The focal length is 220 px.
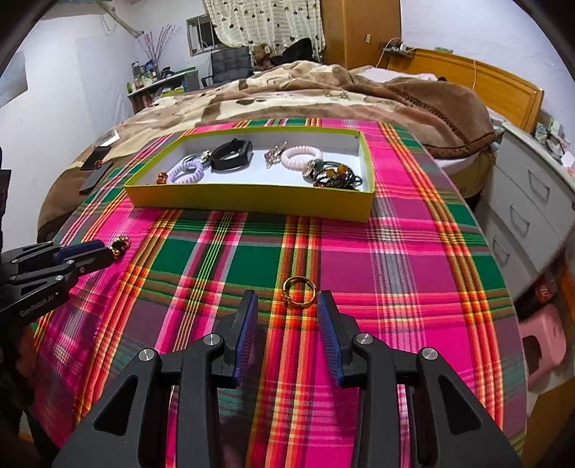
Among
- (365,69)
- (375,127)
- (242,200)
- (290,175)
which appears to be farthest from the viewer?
(365,69)

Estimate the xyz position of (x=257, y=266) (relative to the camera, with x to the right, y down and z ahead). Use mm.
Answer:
(-21, 19, 165)

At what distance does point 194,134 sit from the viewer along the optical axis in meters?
0.31

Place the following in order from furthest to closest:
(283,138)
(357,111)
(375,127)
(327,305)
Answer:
(357,111)
(375,127)
(283,138)
(327,305)

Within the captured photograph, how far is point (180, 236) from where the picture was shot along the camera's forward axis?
194 millimetres

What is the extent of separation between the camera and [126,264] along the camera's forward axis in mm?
174

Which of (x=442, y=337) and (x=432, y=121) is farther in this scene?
(x=432, y=121)

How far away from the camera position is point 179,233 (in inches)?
7.73

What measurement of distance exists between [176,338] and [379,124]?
467 mm

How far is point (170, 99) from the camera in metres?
1.12

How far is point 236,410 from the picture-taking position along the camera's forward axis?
0.10 meters

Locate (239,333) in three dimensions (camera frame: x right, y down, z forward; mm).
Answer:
(-19, 36, 81)

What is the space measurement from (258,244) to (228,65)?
2.61 meters

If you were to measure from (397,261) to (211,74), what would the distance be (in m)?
2.80

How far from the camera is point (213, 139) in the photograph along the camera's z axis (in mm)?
308

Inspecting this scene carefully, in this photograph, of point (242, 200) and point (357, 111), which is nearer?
point (242, 200)

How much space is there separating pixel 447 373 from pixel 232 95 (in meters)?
1.13

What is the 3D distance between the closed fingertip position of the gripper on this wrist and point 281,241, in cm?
6.2

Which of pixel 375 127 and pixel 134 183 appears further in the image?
pixel 375 127

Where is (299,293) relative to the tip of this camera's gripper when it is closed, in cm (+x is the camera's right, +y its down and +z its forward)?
(0.8, -0.2, 1.8)

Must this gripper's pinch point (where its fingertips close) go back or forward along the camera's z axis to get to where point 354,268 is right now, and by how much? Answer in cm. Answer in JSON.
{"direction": "forward", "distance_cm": 2.8}

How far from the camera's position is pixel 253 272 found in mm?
161

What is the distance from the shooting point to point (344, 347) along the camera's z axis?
0.07m

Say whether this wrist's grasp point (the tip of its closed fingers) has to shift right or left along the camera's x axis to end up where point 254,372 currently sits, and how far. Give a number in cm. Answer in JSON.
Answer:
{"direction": "left", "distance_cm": 2.0}

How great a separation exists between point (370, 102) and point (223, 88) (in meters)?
0.86

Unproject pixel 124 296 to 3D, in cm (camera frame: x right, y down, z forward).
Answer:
(-14.0, 4.7, 14.9)

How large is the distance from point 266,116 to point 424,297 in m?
0.65
